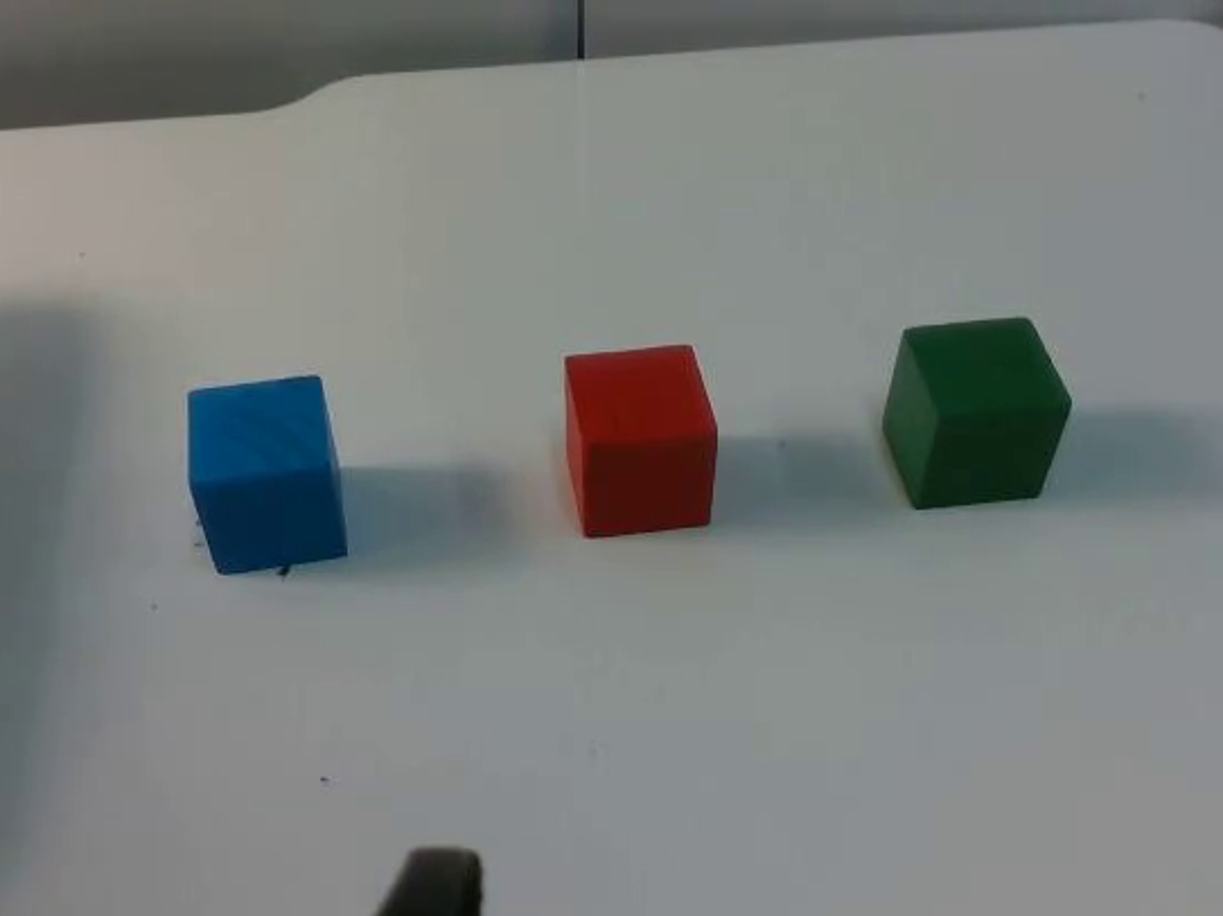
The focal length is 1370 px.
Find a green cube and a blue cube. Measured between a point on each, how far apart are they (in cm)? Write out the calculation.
Green cube: at (980, 404), depth ≈ 48.6 cm
Blue cube: at (262, 468), depth ≈ 47.9 cm
Difference across the image ≈ 25.2 cm
Depth difference = 48.6 - 47.9 = 0.7 cm
Total distance = √(difference across the image² + depth difference²) = √(25.2² + 0.7²) = 25.2 cm
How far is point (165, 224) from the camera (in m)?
0.664
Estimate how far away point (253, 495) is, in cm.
48.2
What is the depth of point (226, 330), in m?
0.609
